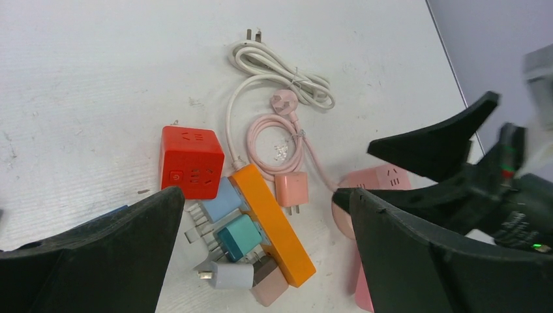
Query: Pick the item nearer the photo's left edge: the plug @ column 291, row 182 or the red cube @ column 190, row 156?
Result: The red cube
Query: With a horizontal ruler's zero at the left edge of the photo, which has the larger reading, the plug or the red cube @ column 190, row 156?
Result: The plug
